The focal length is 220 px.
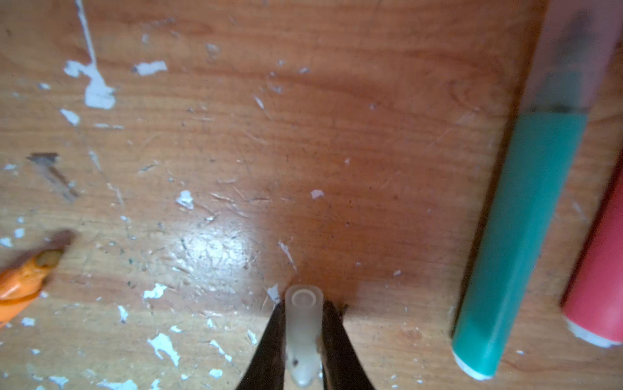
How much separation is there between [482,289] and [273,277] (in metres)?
0.08

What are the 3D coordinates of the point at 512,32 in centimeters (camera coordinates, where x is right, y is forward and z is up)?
(6.5, 6.8, 4.6)

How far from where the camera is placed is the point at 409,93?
7.3 centimetres

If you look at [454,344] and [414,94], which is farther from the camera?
[454,344]

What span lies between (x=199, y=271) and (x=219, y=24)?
8.7 centimetres

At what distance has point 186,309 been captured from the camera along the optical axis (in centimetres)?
9.8

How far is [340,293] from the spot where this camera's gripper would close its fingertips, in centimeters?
1.8

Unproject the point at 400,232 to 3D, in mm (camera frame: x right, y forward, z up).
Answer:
(38, 87, -16)

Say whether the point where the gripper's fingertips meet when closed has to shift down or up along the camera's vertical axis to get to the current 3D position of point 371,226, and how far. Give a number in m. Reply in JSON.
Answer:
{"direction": "up", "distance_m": 0.037}

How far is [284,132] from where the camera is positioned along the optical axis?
77 mm

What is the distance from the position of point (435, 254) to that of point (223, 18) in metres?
0.11

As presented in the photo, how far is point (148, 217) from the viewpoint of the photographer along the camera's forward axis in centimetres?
8.6

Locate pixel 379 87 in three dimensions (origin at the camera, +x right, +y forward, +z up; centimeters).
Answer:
(2.5, 7.3, 3.2)

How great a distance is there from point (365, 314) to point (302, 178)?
6.5 cm

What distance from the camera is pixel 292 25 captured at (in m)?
0.07

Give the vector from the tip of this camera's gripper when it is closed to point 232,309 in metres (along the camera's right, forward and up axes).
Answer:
(-0.031, 0.004, 0.000)

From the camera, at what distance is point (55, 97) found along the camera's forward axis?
0.07 meters

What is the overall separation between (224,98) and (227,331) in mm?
95

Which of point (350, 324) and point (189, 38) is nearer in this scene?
point (189, 38)

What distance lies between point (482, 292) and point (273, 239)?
0.272ft

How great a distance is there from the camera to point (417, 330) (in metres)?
0.10

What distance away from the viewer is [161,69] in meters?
0.07

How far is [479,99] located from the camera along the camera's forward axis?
7.3 cm

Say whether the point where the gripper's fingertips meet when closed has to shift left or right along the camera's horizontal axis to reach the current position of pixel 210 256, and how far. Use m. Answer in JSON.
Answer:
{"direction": "left", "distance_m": 0.038}

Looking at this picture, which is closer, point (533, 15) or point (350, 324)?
point (533, 15)
